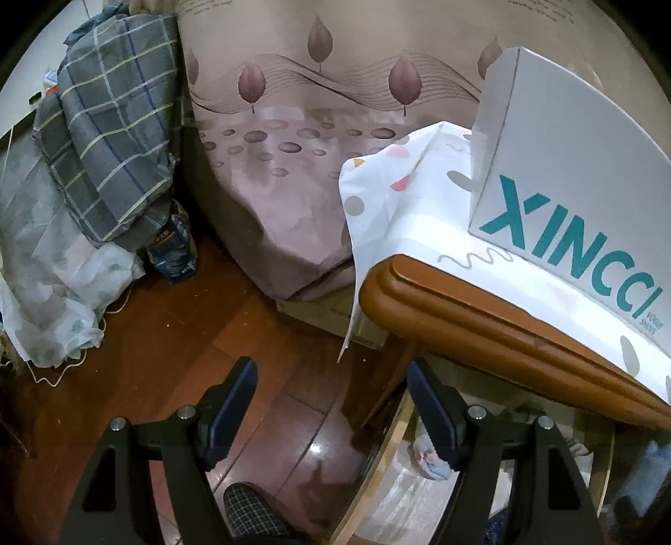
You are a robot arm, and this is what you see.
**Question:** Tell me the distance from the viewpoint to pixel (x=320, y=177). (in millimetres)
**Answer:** ~456mm

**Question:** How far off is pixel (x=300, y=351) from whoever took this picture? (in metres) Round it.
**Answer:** ~0.61m

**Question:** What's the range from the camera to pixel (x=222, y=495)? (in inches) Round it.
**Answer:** ~15in

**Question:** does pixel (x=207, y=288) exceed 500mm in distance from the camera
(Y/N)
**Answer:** Y

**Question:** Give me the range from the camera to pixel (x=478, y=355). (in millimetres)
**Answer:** ~106mm

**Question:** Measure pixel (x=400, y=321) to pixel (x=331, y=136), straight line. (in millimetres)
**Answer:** ~415mm

